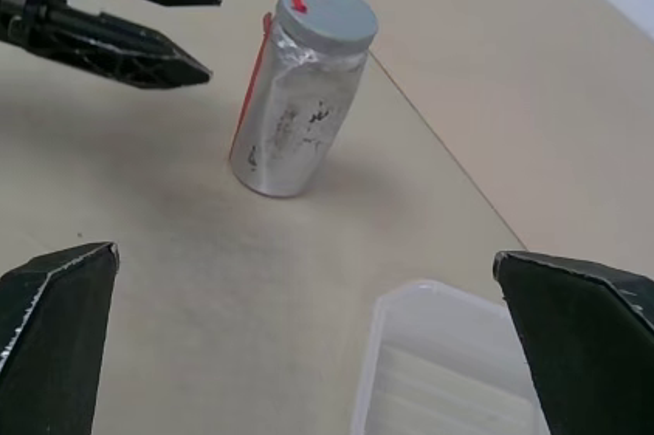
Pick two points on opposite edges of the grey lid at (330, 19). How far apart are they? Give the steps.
Real span: about 4.8 cm
Opposite edges: (278, 2), (373, 34)
Span in pixels = sqrt((373 - 278)^2 + (34 - 2)^2) = 100 px
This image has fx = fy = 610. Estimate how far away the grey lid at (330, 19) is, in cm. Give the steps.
Distance = focal length * real span / span in pixels = 610 * 4.8 / 100 = 29.3 cm
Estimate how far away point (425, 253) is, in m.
0.354
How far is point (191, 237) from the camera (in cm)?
31.8
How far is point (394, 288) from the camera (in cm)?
32.9
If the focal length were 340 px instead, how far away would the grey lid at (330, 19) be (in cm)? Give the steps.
Distance = focal length * real span / span in pixels = 340 * 4.8 / 100 = 16.3 cm
